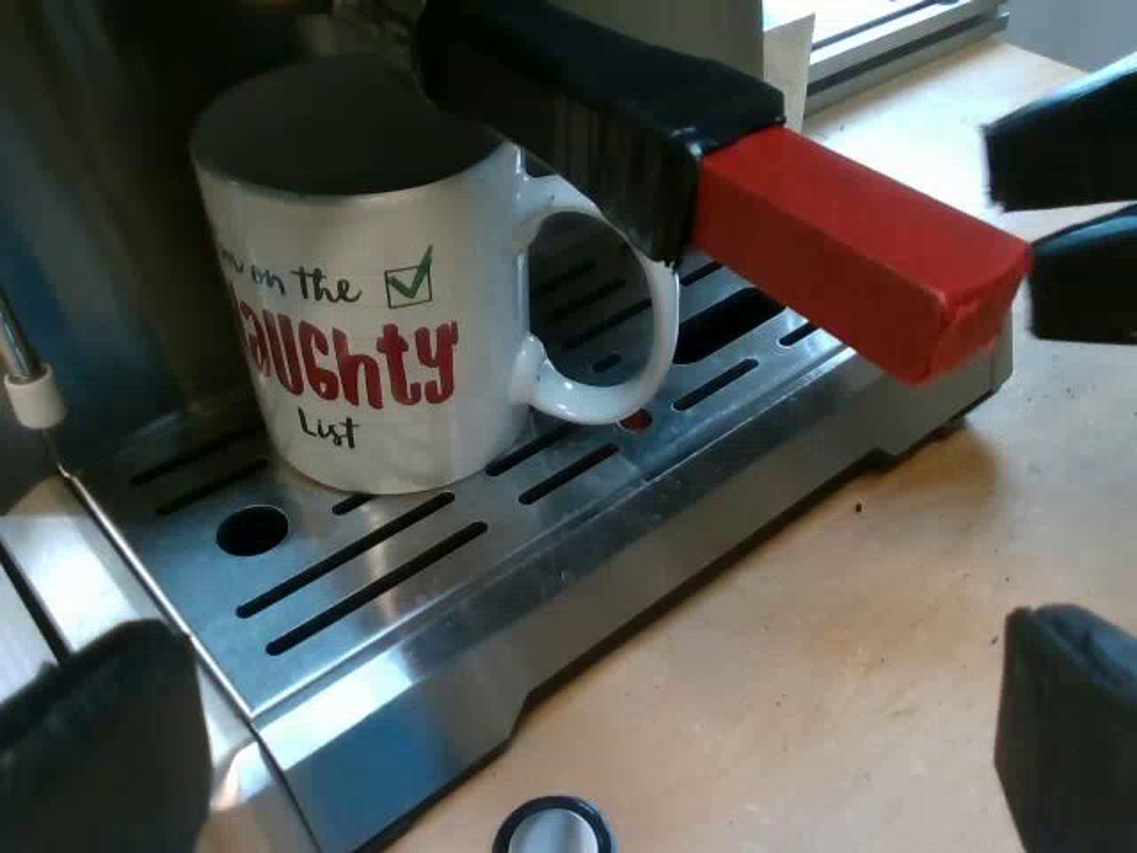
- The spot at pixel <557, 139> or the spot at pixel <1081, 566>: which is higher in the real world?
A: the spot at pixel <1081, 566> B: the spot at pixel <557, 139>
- B
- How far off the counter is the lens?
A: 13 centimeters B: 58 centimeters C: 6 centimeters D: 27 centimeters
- D
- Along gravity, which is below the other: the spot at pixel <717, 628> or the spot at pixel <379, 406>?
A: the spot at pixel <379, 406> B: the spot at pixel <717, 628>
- B
